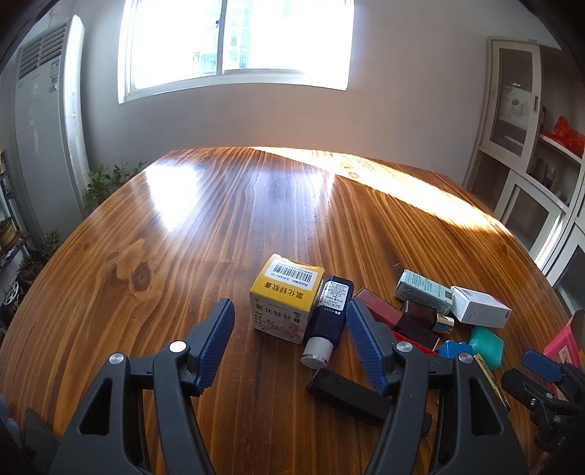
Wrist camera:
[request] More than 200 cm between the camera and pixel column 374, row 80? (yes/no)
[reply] No.
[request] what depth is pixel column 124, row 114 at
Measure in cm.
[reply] From the lens, pixel column 124, row 114 is about 93.5 cm away.
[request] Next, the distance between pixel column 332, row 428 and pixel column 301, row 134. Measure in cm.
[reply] distance from pixel column 332, row 428 to pixel column 301, row 134 is roughly 118.8 cm
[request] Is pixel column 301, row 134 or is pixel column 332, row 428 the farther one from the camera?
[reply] Of the two, pixel column 301, row 134 and pixel column 332, row 428, the farther is pixel column 301, row 134.
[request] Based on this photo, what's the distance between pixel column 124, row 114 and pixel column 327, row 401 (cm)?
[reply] The direct distance between pixel column 124, row 114 and pixel column 327, row 401 works out to 161.3 cm.
